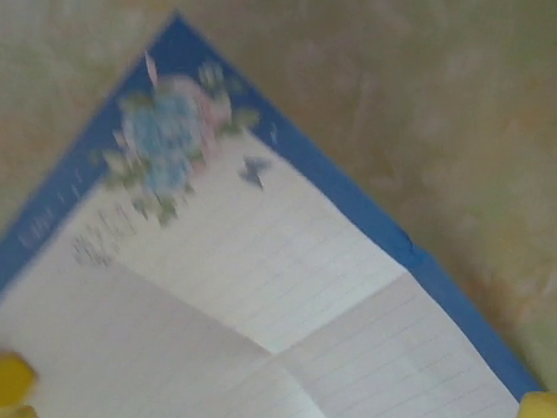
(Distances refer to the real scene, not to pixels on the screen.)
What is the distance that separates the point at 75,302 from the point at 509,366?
0.583ft

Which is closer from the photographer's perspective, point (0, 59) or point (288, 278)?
point (288, 278)

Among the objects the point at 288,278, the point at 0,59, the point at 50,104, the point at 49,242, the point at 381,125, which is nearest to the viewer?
the point at 49,242

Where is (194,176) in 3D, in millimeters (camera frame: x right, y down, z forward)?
(-29, -11, 165)

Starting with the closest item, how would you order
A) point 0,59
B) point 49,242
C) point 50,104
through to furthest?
point 49,242
point 50,104
point 0,59

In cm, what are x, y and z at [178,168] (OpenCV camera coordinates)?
(-3.4, -1.4, 16.4)

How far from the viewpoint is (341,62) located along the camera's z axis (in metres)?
0.232

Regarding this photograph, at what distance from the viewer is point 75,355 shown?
18.9 centimetres

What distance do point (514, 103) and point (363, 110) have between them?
0.065m

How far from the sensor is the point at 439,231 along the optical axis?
0.686 feet

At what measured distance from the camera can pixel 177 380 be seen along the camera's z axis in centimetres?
22.1

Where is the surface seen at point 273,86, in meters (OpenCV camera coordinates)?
(-0.003, -0.065, 0.257)

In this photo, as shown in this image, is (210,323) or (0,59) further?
(0,59)

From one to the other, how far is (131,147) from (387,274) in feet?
0.385

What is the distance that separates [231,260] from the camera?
0.188 metres

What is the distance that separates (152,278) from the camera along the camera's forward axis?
0.611 ft

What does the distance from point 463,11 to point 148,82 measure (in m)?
0.131

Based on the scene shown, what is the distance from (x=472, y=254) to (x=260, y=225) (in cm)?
9.2

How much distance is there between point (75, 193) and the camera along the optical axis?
0.540 ft

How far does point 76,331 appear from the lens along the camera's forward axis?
0.185 meters

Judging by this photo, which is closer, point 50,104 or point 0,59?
point 50,104

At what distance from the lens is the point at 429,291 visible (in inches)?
8.13
